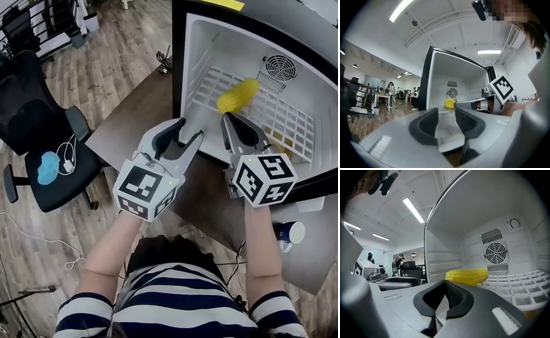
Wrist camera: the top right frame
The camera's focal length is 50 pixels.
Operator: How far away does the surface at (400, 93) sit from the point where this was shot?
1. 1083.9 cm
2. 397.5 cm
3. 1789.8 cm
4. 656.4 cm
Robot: 2.
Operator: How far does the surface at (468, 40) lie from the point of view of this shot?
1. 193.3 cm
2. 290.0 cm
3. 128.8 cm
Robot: 1.
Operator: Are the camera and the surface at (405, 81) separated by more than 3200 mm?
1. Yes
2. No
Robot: 1.
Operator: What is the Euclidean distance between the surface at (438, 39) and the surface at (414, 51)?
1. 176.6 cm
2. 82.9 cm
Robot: 1.
